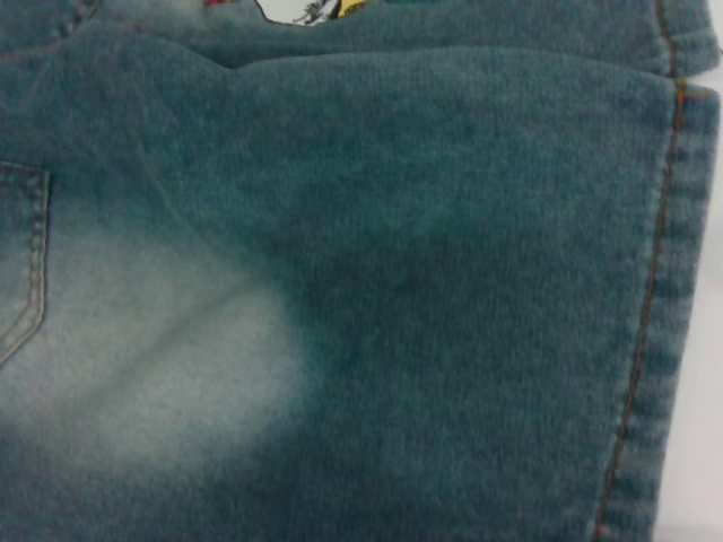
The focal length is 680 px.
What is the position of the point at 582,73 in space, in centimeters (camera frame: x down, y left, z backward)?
(-6.2, -6.7, -21.7)

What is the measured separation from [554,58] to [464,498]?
0.138m

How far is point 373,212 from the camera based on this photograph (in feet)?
0.699

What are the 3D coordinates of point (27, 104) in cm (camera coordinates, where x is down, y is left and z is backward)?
(-5.8, 11.7, -23.7)

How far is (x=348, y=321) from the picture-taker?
0.210 m

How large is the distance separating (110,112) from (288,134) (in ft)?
0.202

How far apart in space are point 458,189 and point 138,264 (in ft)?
0.358

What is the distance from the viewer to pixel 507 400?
20.0cm

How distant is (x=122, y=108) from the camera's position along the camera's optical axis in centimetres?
22.8

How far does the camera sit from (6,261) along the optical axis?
0.786 feet

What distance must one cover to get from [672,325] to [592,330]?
0.075 feet

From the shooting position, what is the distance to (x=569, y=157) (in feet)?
0.692

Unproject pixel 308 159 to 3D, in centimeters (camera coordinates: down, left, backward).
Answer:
(-3.6, 1.9, -22.0)

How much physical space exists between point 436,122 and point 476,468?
10.5 centimetres

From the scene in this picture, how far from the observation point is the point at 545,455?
0.643ft

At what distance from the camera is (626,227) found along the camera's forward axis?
0.676 feet

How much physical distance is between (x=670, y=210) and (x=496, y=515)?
10.3cm

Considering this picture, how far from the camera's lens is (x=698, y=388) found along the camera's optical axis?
200 millimetres
